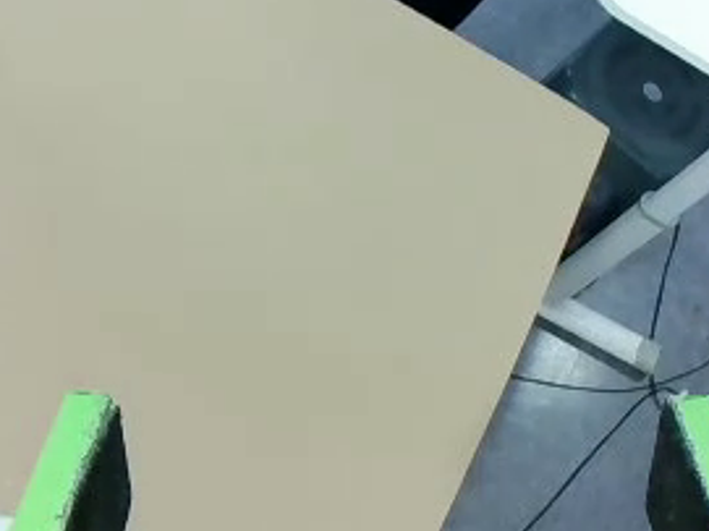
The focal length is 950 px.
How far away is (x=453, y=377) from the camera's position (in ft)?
2.314

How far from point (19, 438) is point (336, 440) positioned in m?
0.221

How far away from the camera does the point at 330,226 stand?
71.9cm

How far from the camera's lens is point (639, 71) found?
4.684 ft

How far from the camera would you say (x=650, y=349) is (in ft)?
5.597

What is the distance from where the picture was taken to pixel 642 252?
5.918 feet

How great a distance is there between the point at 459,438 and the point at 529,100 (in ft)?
0.990

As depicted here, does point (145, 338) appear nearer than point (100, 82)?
Yes

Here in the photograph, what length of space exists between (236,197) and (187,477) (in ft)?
0.695

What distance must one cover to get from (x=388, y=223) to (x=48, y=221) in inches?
10.13

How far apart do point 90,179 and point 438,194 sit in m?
0.271

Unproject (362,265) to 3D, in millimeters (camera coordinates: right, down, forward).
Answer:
(6, 0, 717)

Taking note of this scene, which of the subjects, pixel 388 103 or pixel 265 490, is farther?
pixel 388 103

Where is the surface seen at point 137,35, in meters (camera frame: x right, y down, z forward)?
(-0.176, -0.182, 0.733)

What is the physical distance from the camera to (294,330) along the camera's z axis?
68.7 centimetres

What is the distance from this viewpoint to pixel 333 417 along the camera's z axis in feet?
2.209

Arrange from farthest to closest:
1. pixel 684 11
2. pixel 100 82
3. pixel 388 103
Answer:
pixel 684 11 → pixel 388 103 → pixel 100 82

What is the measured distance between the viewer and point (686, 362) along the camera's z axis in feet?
5.750

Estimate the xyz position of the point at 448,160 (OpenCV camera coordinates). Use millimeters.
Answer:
(76, -84, 764)

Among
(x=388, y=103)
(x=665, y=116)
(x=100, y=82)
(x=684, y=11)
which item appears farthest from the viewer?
(x=665, y=116)

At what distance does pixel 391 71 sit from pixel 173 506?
39.1 cm

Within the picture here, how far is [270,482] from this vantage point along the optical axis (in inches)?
25.51
